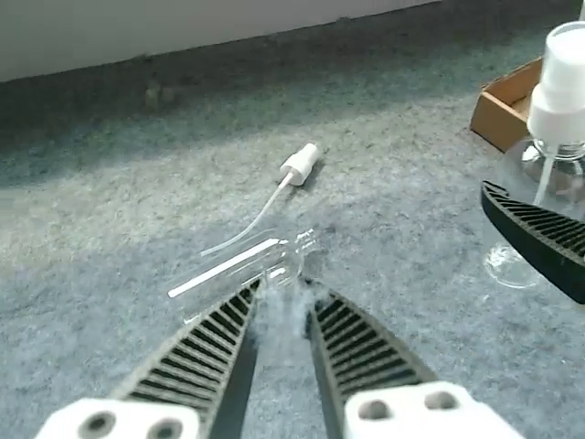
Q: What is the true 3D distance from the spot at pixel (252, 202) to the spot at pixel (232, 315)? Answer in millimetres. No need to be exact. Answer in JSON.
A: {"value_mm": 242}
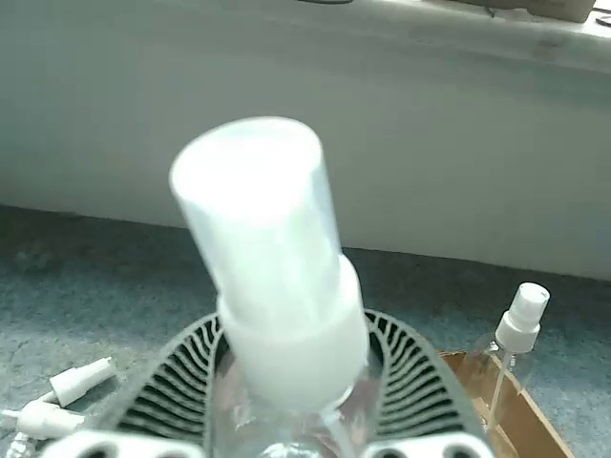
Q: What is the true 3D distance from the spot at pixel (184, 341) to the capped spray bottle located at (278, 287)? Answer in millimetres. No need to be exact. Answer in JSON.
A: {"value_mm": 35}
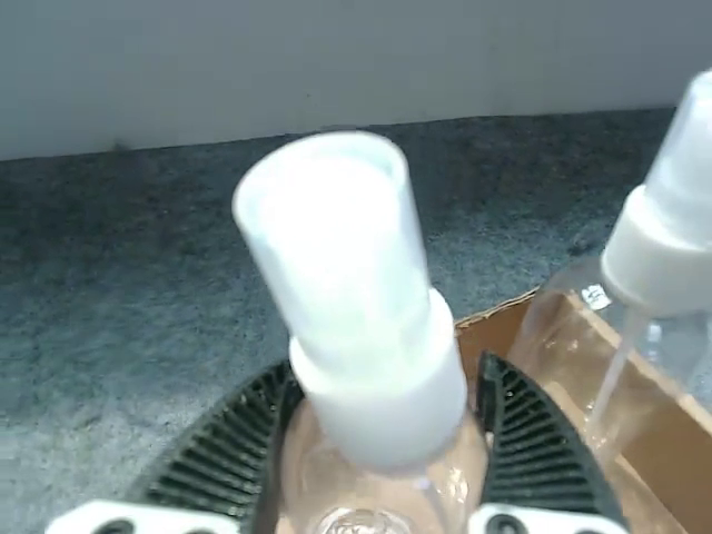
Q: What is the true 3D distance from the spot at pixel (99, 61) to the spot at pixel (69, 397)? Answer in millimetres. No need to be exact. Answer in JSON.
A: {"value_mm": 174}
